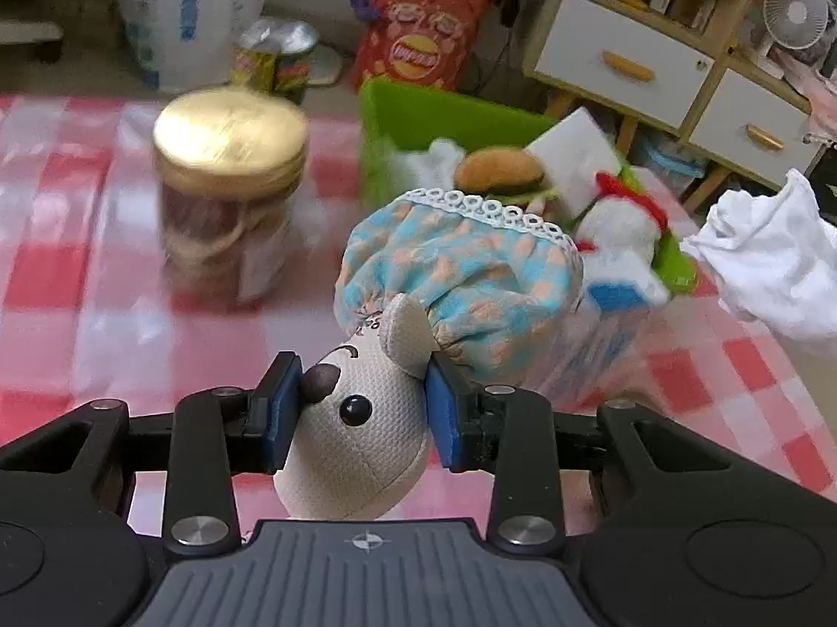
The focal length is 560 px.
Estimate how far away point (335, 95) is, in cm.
122.8
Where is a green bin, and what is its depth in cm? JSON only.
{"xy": [428, 118], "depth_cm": 48.0}
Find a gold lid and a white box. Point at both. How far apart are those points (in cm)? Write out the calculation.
Gold lid: at (230, 132), depth ≈ 27.9 cm
White box: at (580, 144), depth ≈ 45.0 cm
Offset in the image plane ≈ 25.6 cm
Depth offset = 45.0 - 27.9 = 17.1 cm
Straight-line distance = √(offset in the image plane² + depth offset²) = √(25.6² + 17.1²) = 30.8 cm
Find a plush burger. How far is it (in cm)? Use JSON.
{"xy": [505, 177], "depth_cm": 38.2}
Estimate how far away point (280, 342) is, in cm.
32.0
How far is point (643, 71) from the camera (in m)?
0.996
